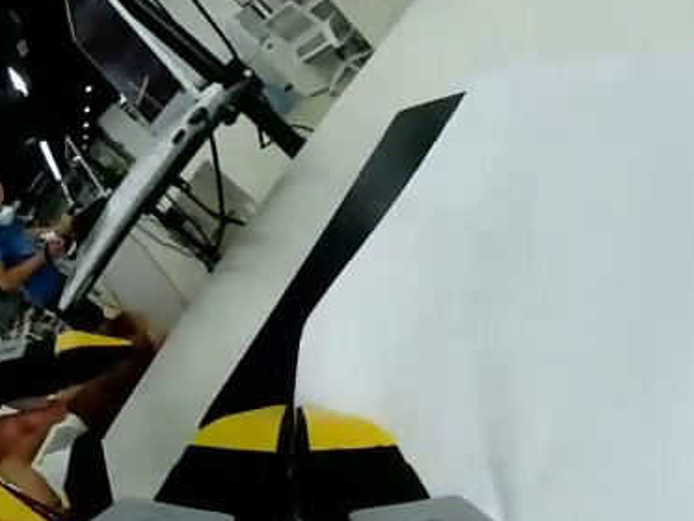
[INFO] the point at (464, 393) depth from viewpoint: 0.14m
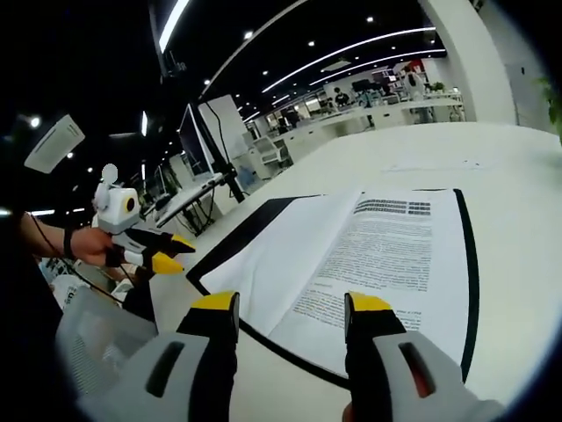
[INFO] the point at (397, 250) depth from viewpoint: 0.19m
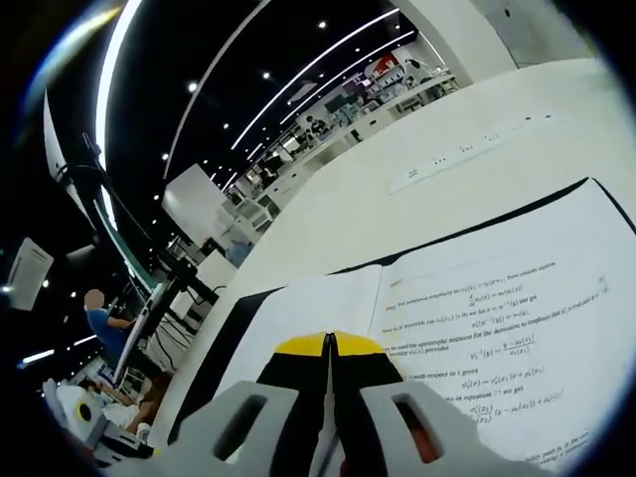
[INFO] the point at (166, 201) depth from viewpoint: 3.64m
